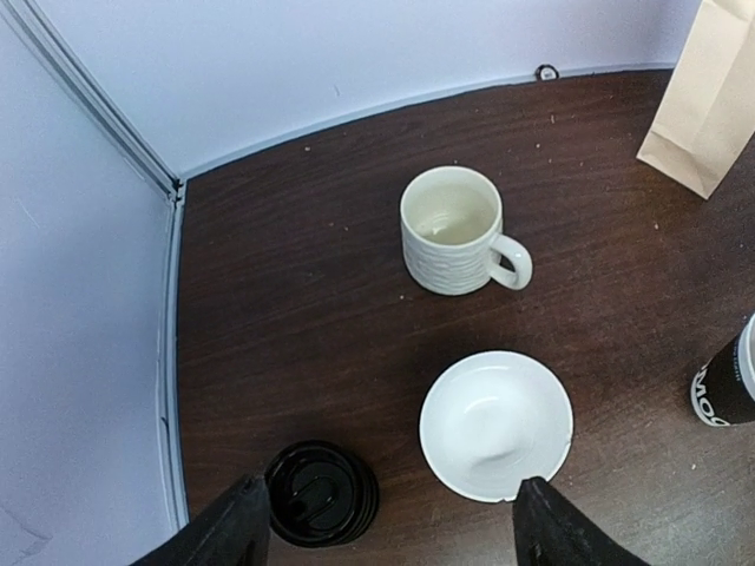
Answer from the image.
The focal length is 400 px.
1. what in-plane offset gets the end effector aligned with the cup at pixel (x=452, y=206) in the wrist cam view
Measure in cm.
6.0 centimeters to the right / 0.7 centimeters up
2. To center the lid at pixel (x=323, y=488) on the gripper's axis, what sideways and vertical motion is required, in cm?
5.5 centimeters to the left / 18.0 centimeters down
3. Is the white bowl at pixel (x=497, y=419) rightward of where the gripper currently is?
yep
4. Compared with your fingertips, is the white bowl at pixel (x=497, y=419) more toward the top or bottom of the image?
top
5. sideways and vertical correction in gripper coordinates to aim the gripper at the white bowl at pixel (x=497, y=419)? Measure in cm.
9.3 centimeters to the right / 14.8 centimeters down
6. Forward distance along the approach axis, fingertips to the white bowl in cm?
19.2 centimeters
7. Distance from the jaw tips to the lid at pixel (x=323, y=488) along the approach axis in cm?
14.1 centimeters
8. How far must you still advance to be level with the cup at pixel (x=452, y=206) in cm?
32.8 centimeters
